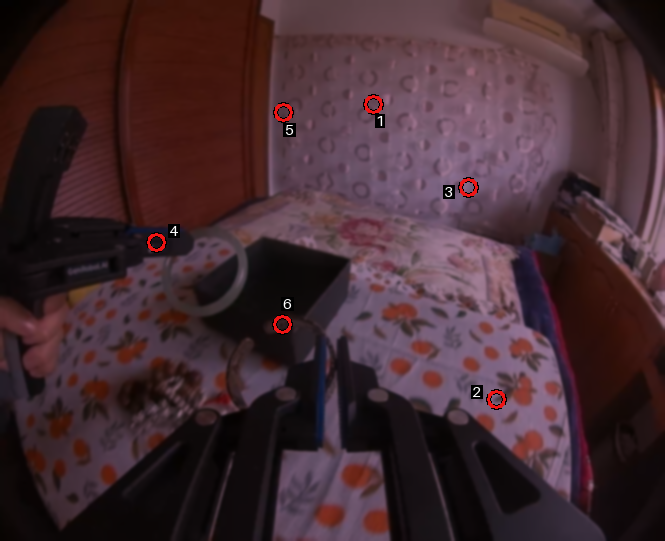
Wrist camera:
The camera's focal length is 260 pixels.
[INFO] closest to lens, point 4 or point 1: point 4
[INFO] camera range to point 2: 19.7 centimeters
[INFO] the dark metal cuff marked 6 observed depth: 14.5 centimeters
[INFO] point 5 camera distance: 191.1 centimeters
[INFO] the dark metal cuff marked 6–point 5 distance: 236.9 centimeters
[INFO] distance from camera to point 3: 169.8 centimeters
